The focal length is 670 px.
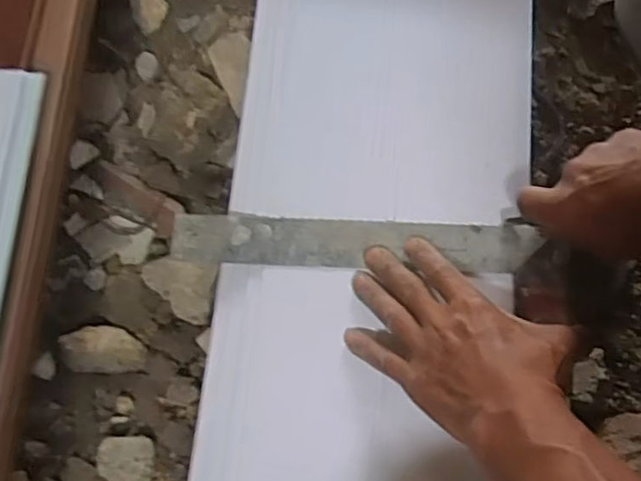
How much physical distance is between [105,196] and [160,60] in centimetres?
15.7

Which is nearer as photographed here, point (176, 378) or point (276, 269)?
point (276, 269)

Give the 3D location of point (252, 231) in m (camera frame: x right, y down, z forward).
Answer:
(-0.050, -0.006, 0.537)

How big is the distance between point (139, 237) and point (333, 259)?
0.245 m

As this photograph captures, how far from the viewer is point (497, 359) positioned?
39.4 centimetres

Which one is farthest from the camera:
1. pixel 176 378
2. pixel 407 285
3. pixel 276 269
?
pixel 176 378

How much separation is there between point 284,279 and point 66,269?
257mm

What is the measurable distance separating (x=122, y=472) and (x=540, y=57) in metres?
0.552

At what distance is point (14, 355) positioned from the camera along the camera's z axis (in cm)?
65.6

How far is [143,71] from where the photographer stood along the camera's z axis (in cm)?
73.6

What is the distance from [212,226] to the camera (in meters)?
0.543

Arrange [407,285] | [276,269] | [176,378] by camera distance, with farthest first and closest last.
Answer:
1. [176,378]
2. [276,269]
3. [407,285]

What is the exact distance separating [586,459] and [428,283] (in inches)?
7.60

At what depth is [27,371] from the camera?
65.5 cm

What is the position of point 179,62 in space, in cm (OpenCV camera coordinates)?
(-14.1, -18.3, 73.8)

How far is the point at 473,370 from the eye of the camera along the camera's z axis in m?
0.398

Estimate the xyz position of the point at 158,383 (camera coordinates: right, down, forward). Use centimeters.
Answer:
(-14.6, 13.4, 64.8)

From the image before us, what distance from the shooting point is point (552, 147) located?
2.094 ft

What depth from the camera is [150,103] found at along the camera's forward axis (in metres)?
0.710

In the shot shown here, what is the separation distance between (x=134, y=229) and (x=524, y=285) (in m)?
0.385

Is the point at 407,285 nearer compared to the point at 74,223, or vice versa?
the point at 407,285

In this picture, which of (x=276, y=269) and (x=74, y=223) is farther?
(x=74, y=223)

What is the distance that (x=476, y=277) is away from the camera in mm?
495
